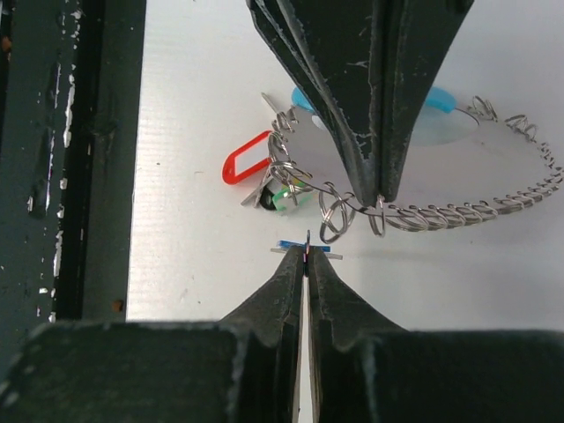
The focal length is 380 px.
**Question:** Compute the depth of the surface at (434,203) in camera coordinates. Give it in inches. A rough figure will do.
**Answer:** The depth is 8 in.

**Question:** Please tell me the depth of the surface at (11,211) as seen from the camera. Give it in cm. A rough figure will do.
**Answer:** Its depth is about 24 cm.

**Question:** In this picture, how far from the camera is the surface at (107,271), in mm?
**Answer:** The depth is 253 mm.

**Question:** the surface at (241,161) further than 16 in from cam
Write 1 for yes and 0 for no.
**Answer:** 0

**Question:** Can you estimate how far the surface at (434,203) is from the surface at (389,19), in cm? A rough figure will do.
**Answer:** Around 13 cm, point to point.

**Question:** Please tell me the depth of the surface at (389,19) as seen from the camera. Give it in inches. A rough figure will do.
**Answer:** Around 3 in.

